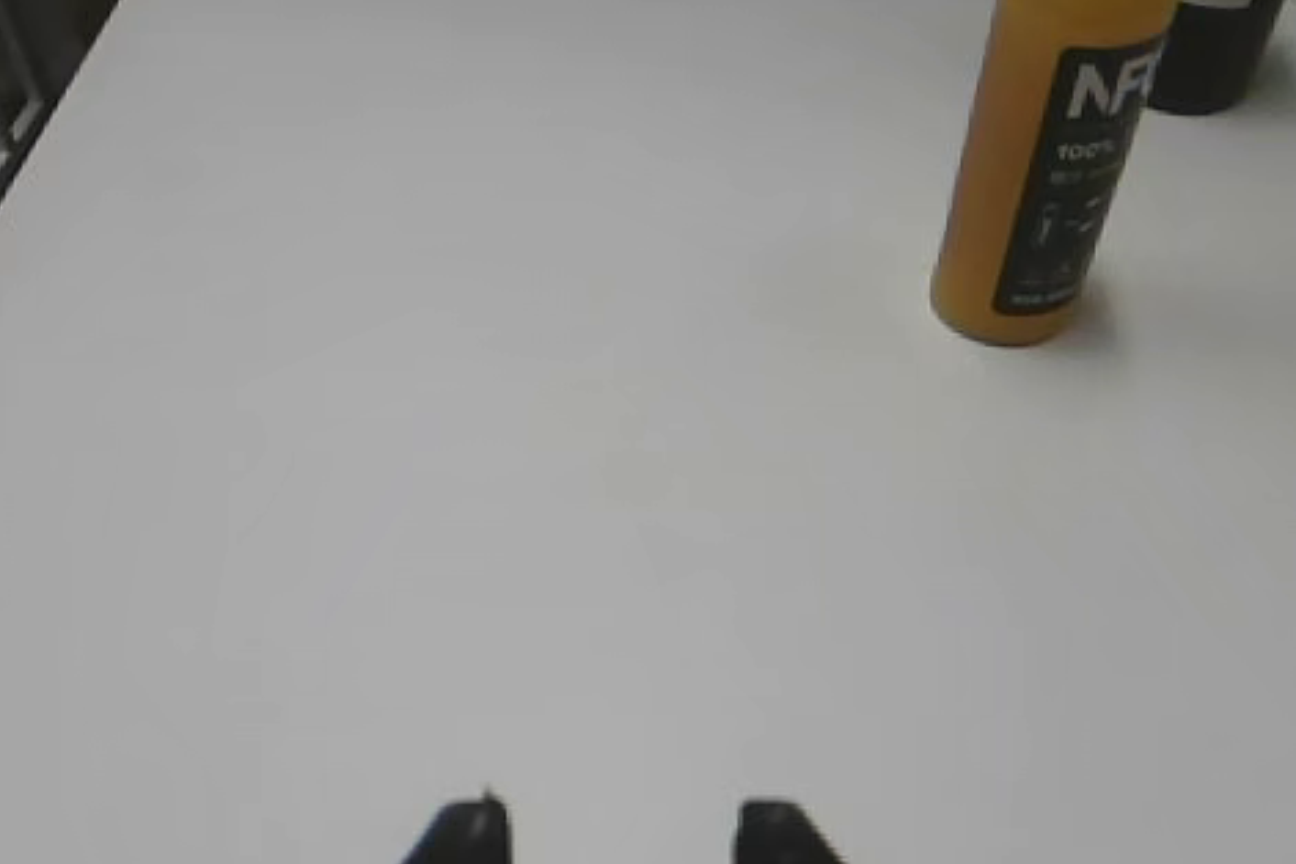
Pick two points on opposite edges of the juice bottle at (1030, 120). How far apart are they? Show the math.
Actual size ≈ 5.1 cm
Endpoints: (974, 104), (1127, 148)
Size in the image = sqrt((1127 - 974)^2 + (148 - 104)^2) = 159 px
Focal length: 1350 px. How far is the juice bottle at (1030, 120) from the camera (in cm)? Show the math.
Depth = focal length * actual size / size in the image = 1350 * 5.1 / 159 = 43.3 cm
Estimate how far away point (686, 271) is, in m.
0.54
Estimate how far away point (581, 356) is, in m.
0.51
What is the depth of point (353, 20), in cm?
68.9
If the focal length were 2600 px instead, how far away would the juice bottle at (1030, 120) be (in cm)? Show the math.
Depth = focal length * actual size / size in the image = 2600 * 5.1 / 159 = 83.4 cm
